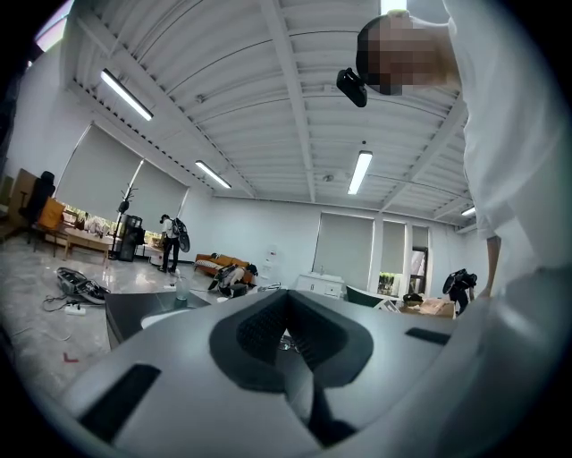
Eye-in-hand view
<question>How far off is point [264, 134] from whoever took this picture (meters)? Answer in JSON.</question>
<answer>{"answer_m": 2.02}</answer>
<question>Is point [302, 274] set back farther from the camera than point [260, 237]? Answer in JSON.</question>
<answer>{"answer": false}</answer>
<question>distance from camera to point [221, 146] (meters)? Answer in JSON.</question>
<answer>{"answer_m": 2.42}</answer>
